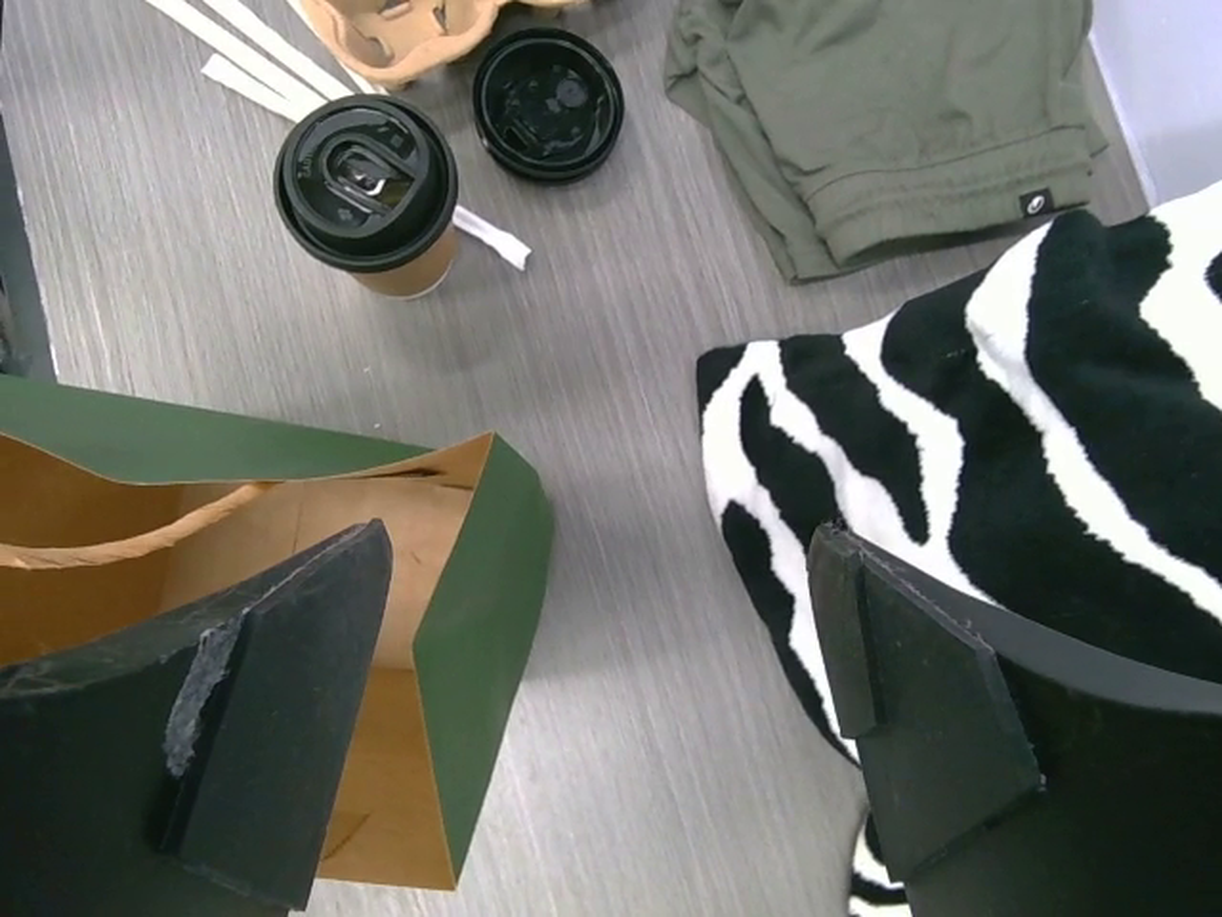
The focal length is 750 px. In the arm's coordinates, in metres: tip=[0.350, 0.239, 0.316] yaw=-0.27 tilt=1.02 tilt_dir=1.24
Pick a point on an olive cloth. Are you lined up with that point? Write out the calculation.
Olive cloth: at (879, 115)
Spot straight below the gripper: (553, 561)
Gap right in the picture ≈ 0.195 m
Gap up in the picture ≈ 0.276 m
Picture right, in the arm's axes = (cos(yaw), sin(yaw)) = (cos(-0.27), sin(-0.27)) = (0.964, -0.267)
Picture up, in the arm's axes = (-sin(yaw), cos(yaw)) = (0.267, 0.964)
Move = gap right * picture right + gap up * picture up = 0.195 * (0.964, -0.267) + 0.276 * (0.267, 0.964) = (0.262, 0.214) m
New position = tip + move = (0.350, 0.239) + (0.262, 0.214) = (0.612, 0.453) m
Length of the move = sqrt(0.262^2 + 0.214^2) = 0.338 m
Lined up (within 0.02 m)? 0.338 >= 0.02, so no
